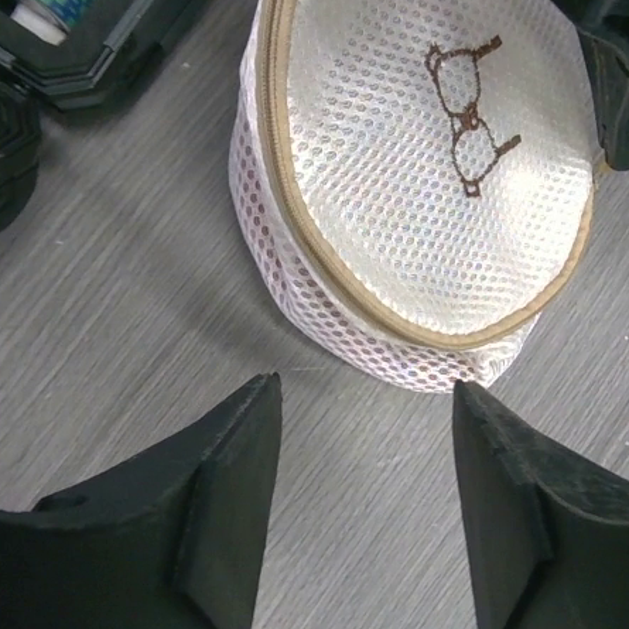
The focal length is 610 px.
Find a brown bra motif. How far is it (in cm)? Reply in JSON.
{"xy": [460, 103], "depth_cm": 21.9}
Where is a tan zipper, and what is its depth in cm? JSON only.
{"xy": [417, 334], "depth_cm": 21.0}
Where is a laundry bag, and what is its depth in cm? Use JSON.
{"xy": [413, 160], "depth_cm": 21.2}
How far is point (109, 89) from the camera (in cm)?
23.0
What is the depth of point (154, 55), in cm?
25.2
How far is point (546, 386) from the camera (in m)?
0.299
